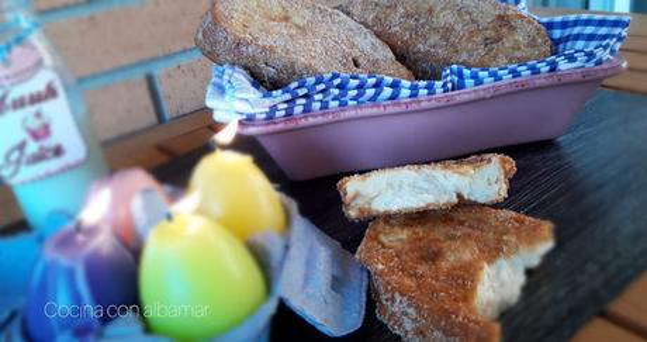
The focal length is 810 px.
please estimate depth for the yellow lemon-shaped candle at <236, 194>
(a) 75 centimetres
(b) 36 centimetres
(c) 52 centimetres
Answer: (b)
How much distance separates the camera from point <75, 33>?
(a) 31 centimetres
(b) 17 centimetres
Answer: (a)
In this picture, how far from the camera is point <173, 200>?
(a) 50 centimetres
(b) 34 centimetres
Answer: (b)
